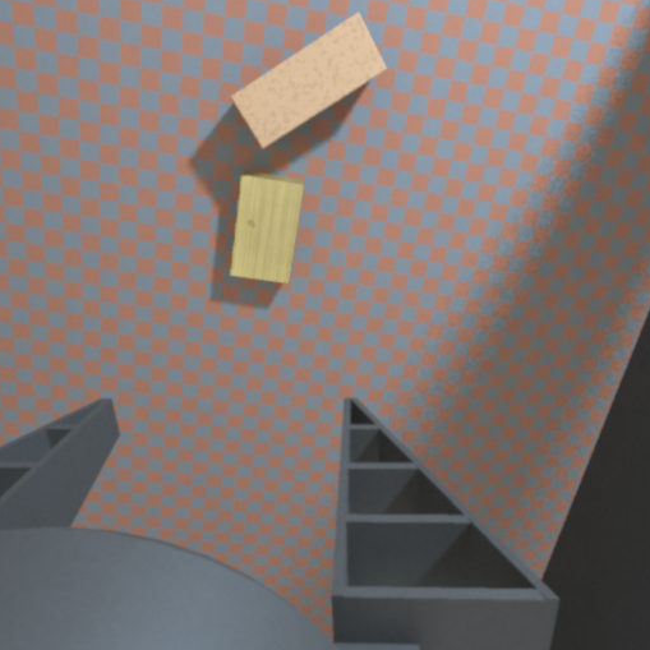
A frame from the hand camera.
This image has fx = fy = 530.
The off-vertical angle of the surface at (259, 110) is 90°.
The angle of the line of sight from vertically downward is 23°.
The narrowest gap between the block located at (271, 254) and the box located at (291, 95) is 0.8 in.
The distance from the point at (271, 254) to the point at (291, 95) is 4.0 in.
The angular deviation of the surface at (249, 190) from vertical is 90°.
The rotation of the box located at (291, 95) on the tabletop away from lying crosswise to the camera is 31°.
